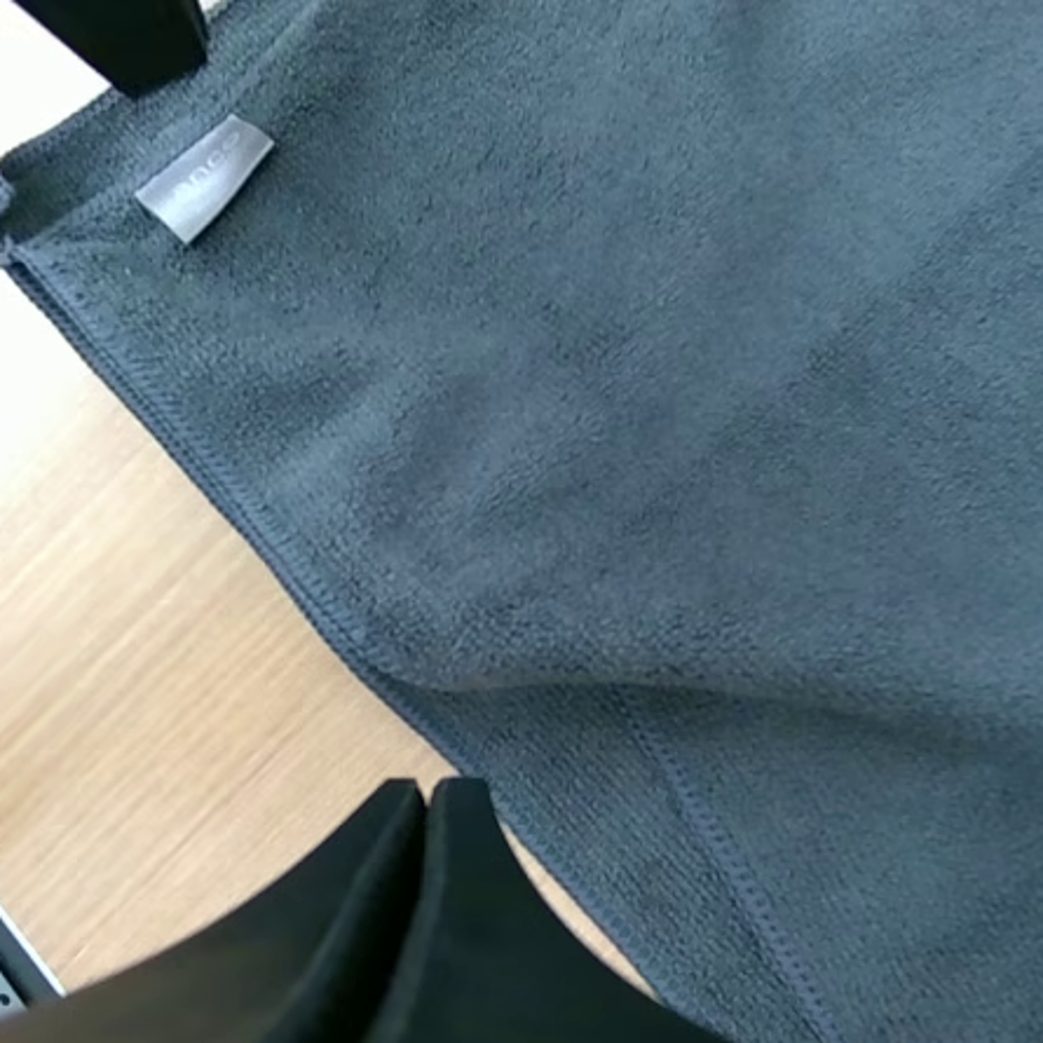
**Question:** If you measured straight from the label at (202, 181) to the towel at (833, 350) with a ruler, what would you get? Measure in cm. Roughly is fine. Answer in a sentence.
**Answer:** The vector from the label at (202, 181) to the towel at (833, 350) has a length of 16 centimeters.

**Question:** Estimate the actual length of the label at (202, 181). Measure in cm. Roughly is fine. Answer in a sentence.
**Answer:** The physical length of the label at (202, 181) comes to roughly 3 centimeters.

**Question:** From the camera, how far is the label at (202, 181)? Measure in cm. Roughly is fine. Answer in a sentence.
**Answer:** The range from the camera to the label at (202, 181) is 22 centimeters.

